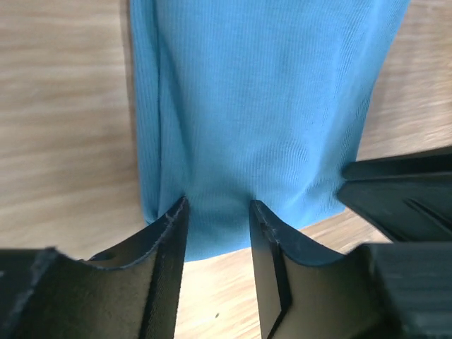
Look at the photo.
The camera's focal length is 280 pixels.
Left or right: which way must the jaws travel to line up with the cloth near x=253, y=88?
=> My answer: right.
